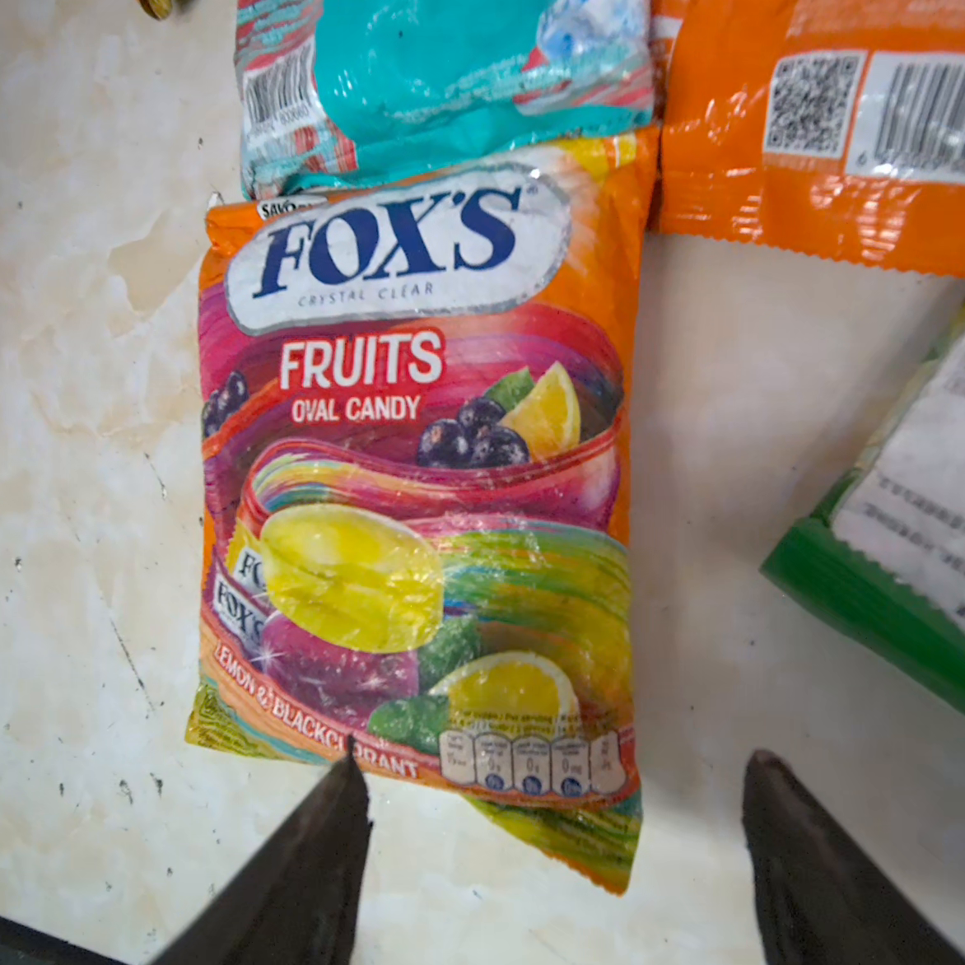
Query: what sideways move puts the gripper in line with the orange barcode packet at column 888, row 137, in mm?
Result: Right by 62 millimeters.
Query: what sideways move puts the gripper in line with the teal packet at column 444, row 76, in mm?
Result: Left by 22 millimeters.
Query: How deep is the orange barcode packet at column 888, row 137 relative to the fingertips, in the gripper's pointing direction, in mm?
Result: 51 millimeters.
Query: Gripper-frame vertical error to the teal packet at column 444, row 76, in mm?
Result: Up by 105 millimeters.
Query: Work out whether, in its camera frame, the gripper shifts up or down to point straight at the orange barcode packet at column 888, row 137.
Result: Up.
